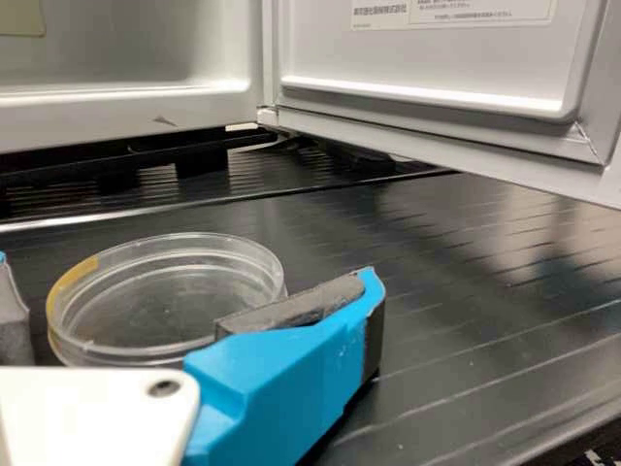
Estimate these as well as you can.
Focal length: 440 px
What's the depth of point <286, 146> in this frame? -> 20.3 inches
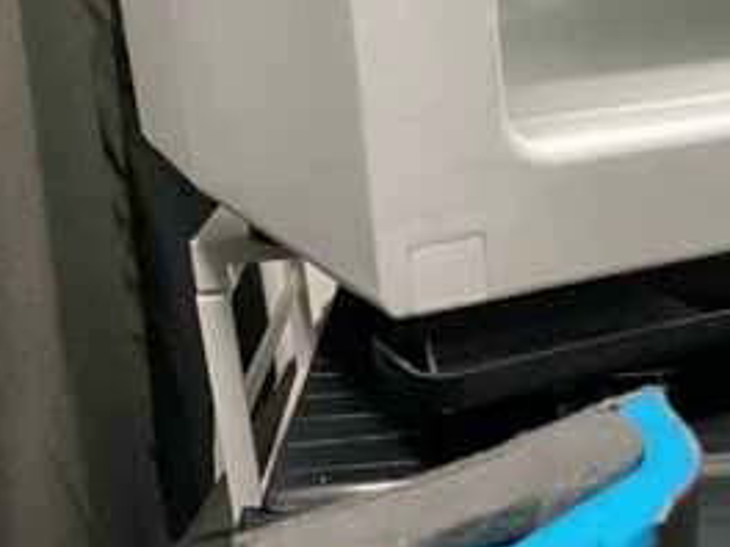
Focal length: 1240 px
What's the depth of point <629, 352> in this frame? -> 11.7 inches
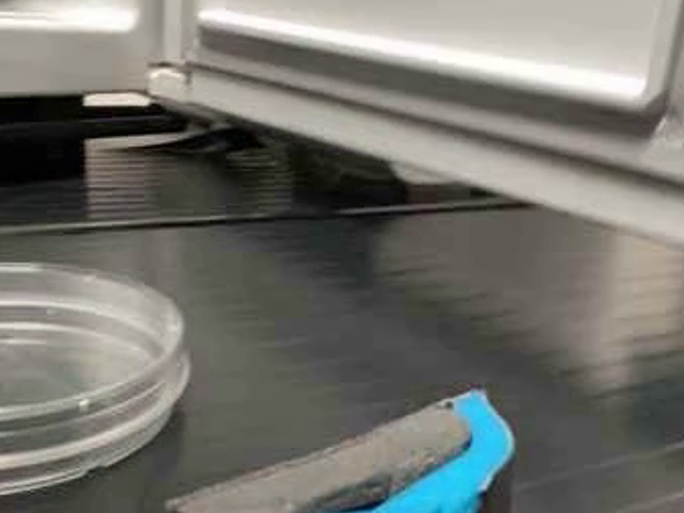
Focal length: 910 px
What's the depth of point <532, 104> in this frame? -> 12.4 inches
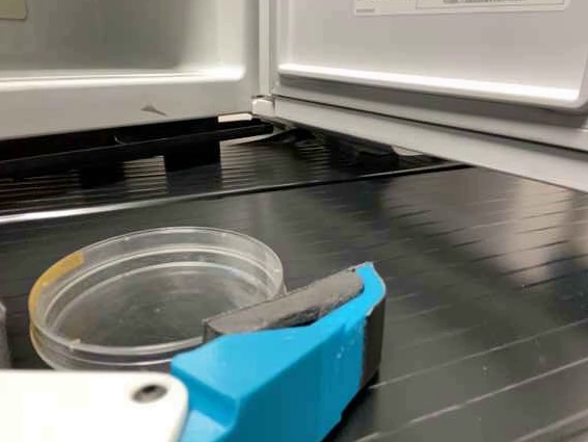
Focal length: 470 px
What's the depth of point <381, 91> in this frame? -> 12.4 inches
